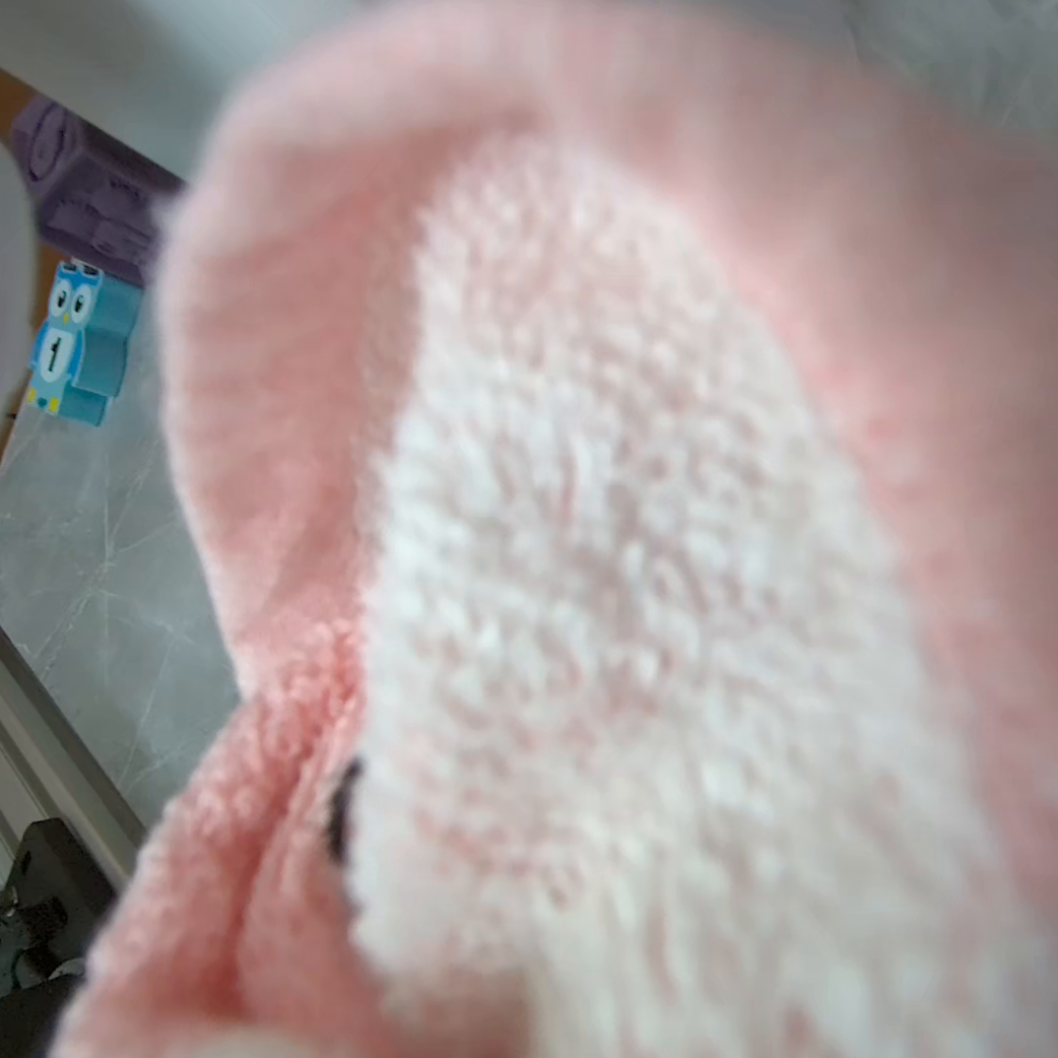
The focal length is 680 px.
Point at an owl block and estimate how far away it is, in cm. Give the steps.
Location: (86, 328)
Endpoints: (63, 416), (104, 274)
Size in pixels = √((104 − 63)² + (416 − 274)²) = 148 px
Actual size ≈ 6.7 cm
Distance from the camera = focal length × actual size / size in pixels = 680 × 6.7 / 148 = 30.8 cm
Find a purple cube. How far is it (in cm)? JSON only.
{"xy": [92, 180], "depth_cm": 28.3}
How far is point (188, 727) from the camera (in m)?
0.28
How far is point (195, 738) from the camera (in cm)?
27.4
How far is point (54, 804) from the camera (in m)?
0.32
